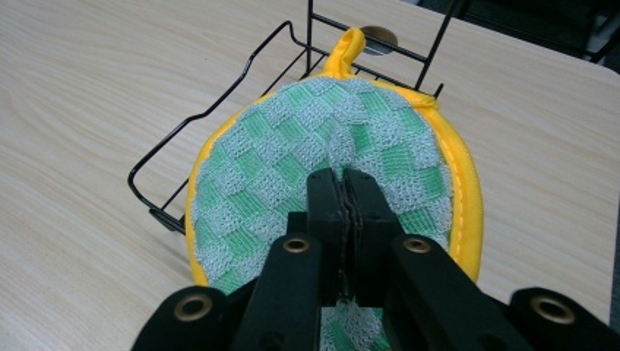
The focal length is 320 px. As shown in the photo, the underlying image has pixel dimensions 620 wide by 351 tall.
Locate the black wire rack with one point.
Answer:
(220, 116)

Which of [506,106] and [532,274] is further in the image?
[506,106]

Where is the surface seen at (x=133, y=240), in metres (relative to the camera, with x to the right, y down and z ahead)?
(-0.131, 0.049, 0.236)

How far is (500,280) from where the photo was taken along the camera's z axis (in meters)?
0.224

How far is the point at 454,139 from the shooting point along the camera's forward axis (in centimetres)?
14.0

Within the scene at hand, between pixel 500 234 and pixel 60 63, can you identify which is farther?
pixel 60 63

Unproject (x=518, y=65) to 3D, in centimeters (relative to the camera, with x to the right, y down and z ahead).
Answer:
(22.2, -11.7, 33.5)

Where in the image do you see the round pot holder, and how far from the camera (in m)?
(293, 168), 0.129 m

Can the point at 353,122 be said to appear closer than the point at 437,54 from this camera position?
Yes

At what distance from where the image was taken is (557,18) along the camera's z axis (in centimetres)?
140.0

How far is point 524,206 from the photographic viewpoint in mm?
253

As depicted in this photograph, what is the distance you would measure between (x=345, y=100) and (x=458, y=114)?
0.674 feet

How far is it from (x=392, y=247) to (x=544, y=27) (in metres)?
1.775

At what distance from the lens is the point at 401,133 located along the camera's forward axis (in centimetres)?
12.5

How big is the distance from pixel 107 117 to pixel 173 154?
0.081 m

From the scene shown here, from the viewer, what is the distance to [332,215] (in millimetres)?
78

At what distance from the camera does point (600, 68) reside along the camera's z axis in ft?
1.095

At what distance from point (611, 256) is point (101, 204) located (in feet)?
1.281

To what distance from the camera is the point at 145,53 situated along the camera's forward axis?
339 millimetres
